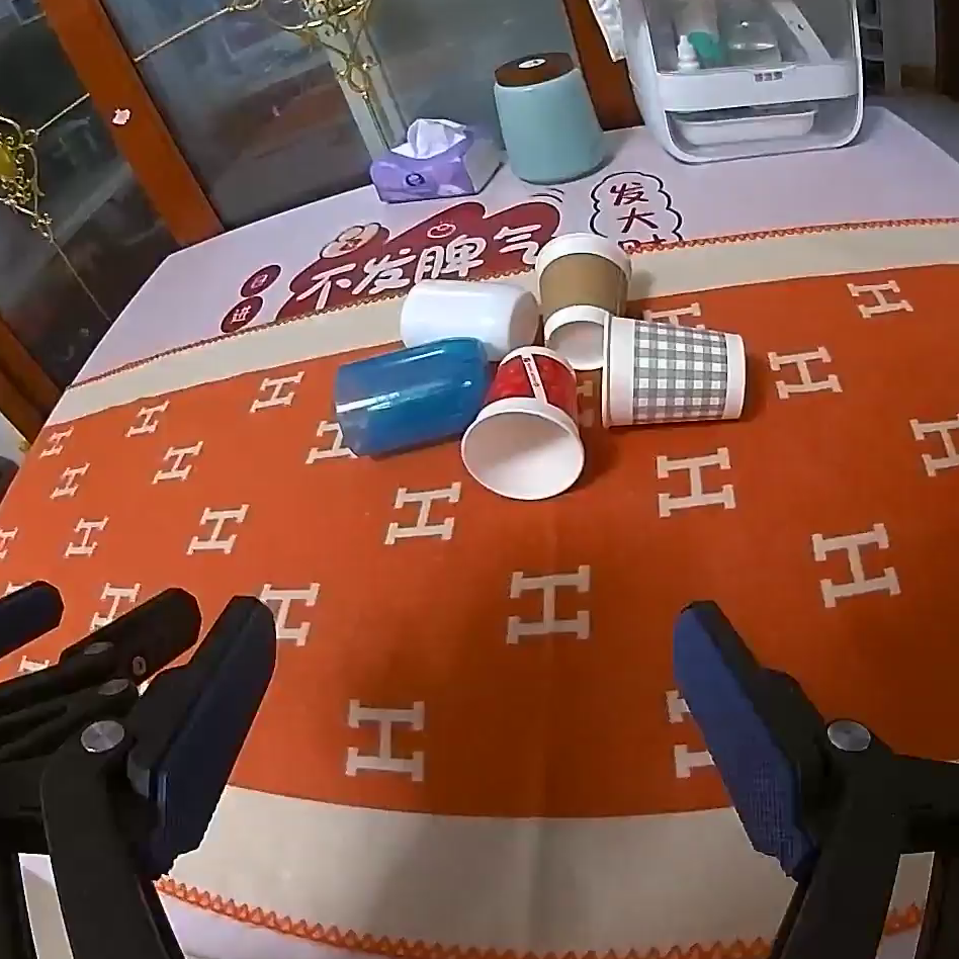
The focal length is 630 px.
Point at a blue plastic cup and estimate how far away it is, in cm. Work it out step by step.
Position in the image: (421, 394)
Opposite edges: (402, 349), (424, 445)
Apparent size = sqrt((424 - 402)^2 + (445 - 349)^2) = 98 px
True size: about 6.9 cm
Depth = focal length * true size / apparent size = 630 * 6.9 / 98 = 44.4 cm
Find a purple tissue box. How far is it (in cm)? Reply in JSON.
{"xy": [459, 170], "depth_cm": 70.3}
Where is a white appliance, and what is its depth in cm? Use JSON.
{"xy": [724, 1], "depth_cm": 49.9}
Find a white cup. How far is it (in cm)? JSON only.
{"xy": [499, 316], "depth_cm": 45.5}
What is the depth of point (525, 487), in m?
0.40
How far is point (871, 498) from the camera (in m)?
0.32
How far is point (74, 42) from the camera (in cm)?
65.4
